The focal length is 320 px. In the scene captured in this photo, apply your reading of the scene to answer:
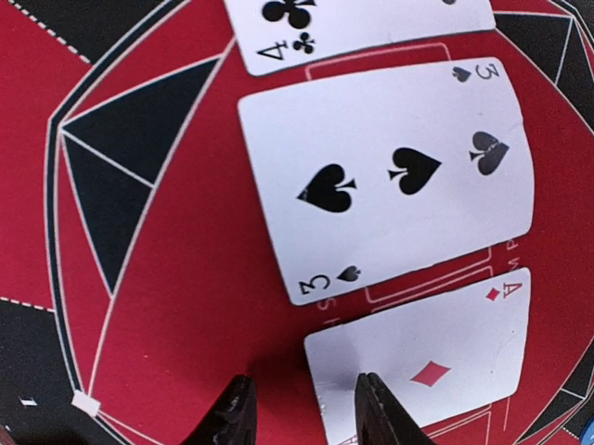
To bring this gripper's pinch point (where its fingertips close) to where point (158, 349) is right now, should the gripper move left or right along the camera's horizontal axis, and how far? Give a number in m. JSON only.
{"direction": "left", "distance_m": 0.050}

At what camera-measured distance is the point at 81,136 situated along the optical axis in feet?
0.263

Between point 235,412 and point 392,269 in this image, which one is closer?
point 235,412

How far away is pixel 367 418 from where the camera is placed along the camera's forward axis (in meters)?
0.073

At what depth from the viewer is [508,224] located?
0.089 meters

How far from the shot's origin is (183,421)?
0.324 ft

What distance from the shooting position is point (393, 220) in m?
0.086

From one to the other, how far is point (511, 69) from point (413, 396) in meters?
0.122

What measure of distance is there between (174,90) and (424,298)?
9.8 centimetres

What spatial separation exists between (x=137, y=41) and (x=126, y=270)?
0.234 ft

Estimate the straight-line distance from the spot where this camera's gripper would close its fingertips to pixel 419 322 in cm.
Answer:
4.2

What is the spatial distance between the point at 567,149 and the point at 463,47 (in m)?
0.057

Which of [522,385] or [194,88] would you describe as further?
[522,385]

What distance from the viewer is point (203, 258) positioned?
0.088 meters

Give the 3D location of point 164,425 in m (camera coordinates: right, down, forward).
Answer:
(-0.054, 0.082, 0.099)

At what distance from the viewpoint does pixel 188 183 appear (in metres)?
0.085

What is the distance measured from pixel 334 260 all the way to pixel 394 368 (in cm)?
4.6

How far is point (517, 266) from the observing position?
9.4 centimetres

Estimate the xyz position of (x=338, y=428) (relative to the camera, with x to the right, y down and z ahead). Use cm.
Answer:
(1.4, 7.9, 10.1)

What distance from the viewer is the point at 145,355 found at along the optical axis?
9.3cm

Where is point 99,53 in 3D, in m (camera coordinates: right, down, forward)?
(-0.064, -0.053, 0.076)

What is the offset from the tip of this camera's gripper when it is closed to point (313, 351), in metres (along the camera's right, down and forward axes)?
(0.002, -0.013, 0.002)

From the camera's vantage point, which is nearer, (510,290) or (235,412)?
(235,412)

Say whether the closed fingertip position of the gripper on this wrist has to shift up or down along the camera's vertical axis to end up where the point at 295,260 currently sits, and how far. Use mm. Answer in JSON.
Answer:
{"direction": "up", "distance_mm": 44}

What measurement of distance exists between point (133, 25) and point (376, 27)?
74 millimetres
